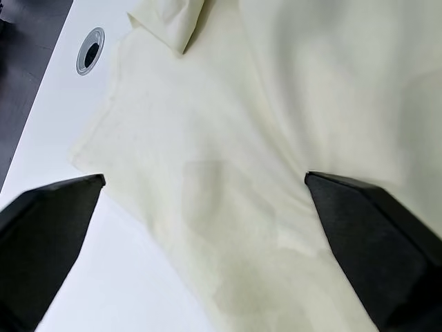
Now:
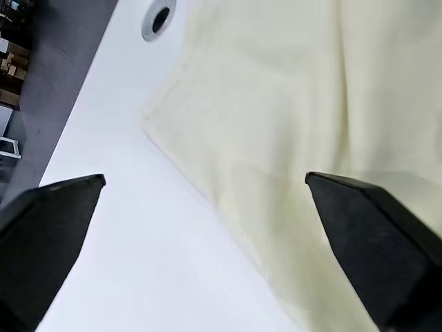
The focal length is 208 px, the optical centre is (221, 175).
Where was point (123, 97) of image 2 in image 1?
[60, 132]
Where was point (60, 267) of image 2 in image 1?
on the gripper
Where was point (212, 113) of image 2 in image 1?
[133, 146]
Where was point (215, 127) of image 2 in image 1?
[135, 161]
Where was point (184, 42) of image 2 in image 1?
[111, 76]
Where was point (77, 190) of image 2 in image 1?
on the gripper
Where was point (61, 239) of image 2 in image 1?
on the gripper
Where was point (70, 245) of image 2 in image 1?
on the gripper
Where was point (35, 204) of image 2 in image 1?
on the gripper
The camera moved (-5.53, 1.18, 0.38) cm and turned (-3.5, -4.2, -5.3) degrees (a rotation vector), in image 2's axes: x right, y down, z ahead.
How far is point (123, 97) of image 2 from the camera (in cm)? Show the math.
Match in image 1: (60, 132)
Lens distortion: small
Corrected for the turn = (60, 132) rotated by (3.5, 4.2, 5.3) degrees = (86, 108)
Parallax in x = 86 − 123 = -37 px
Pixels from centre = 86 − 221 = -135 px
Depth = (focal length × move right − pixels from centre × move ahead) / parallax = (208 × (-5.53) − (-135) × 0.38) / (-37) = (-1150.24 − (-51.3)) / (-37) = -1098.94 / (-37) = 29.7 cm
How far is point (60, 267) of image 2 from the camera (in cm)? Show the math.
Match in image 1: it moves with the camera, so can't triangulate
Estimated depth ≈ 7.0 cm
